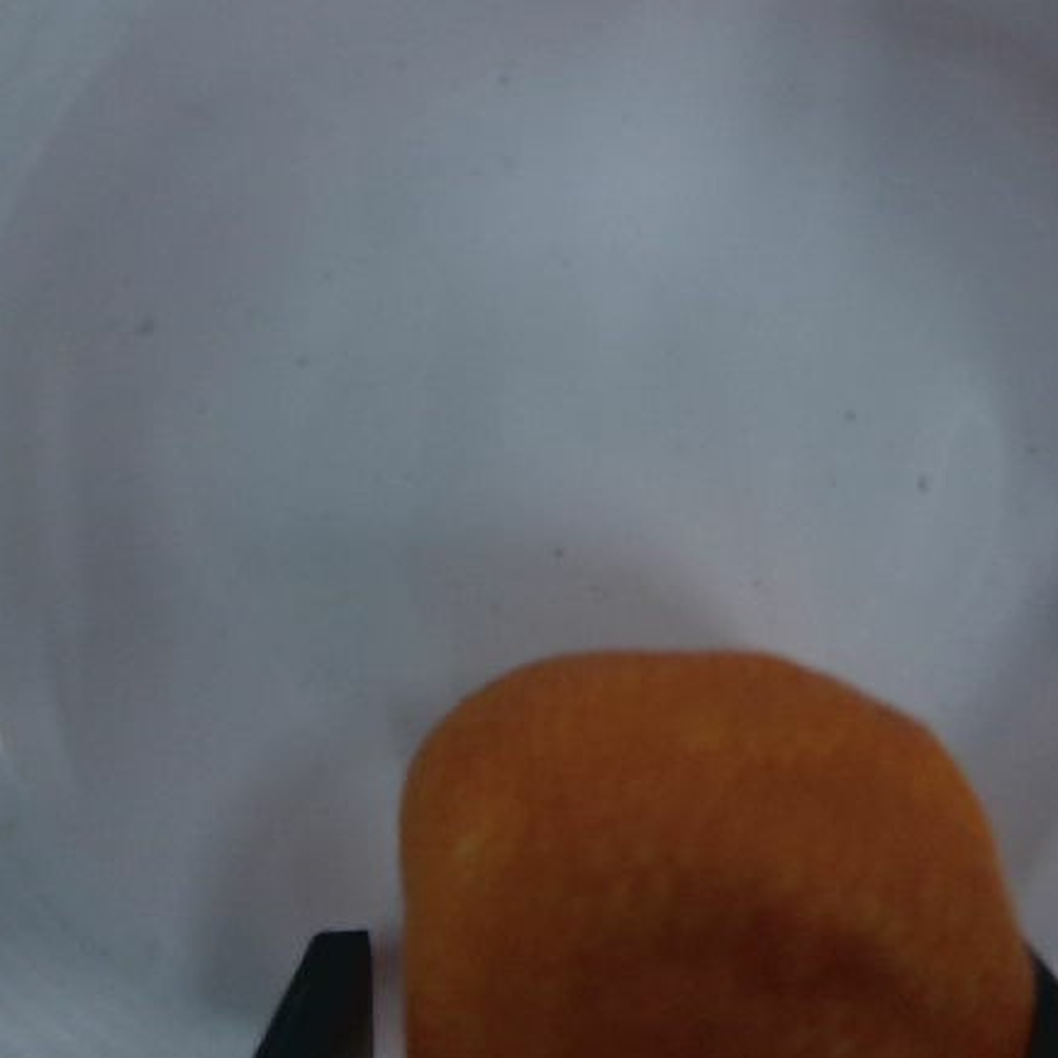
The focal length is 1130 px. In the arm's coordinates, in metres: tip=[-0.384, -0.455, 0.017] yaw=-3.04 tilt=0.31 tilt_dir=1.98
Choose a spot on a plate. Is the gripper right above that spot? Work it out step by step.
Plate: at (518, 347)
Spot straight below the gripper: (636, 885)
Error right in the picture: about -0.015 m
Error up in the picture: about 0.087 m
Picture right, in the arm's axes = (cos(yaw), sin(yaw)) = (cos(-3.04), sin(-3.04)) = (-0.995, -0.101)
Picture up, in the arm's axes = (-sin(yaw), cos(yaw)) = (0.101, -0.995)
Move = error right * picture right + error up * picture up = -0.015 * (-0.995, -0.101) + 0.087 * (0.101, -0.995) = (0.024, -0.085) m
New position = tip + move = (-0.384, -0.455) + (0.024, -0.085) = (-0.360, -0.540) m
Length of the move = sqrt(0.024^2 + (-0.085)^2) = 0.088 m
Lined up (within 0.02 m)? 0.088 >= 0.02, so no
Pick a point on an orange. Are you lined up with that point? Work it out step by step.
Orange: at (698, 895)
Spot straight below the gripper: (636, 885)
Error right in the picture: about -0.002 m
Error up in the picture: about 0.039 m
Picture right, in the arm's axes = (cos(yaw), sin(yaw)) = (cos(-3.04), sin(-3.04)) = (-0.995, -0.101)
Picture up, in the arm's axes = (-sin(yaw), cos(yaw)) = (0.101, -0.995)
Move = error right * picture right + error up * picture up = -0.002 * (-0.995, -0.101) + 0.039 * (0.101, -0.995) = (0.006, -0.039) m
New position = tip + move = (-0.384, -0.455) + (0.006, -0.039) = (-0.378, -0.494) m
Length of the move = sqrt(0.006^2 + (-0.039)^2) = 0.039 m
Lined up (within 0.02 m)? 0.039 >= 0.02, so no
